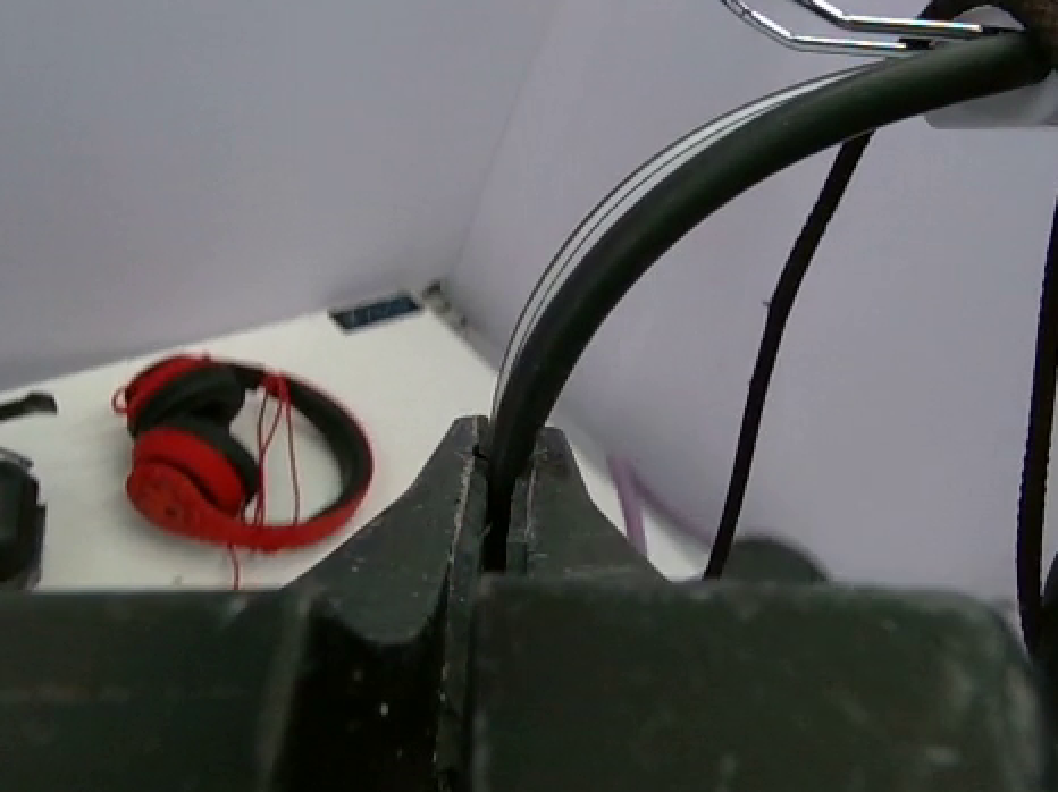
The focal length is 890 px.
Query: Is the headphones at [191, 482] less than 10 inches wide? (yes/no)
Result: yes
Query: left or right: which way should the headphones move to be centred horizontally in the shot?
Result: right
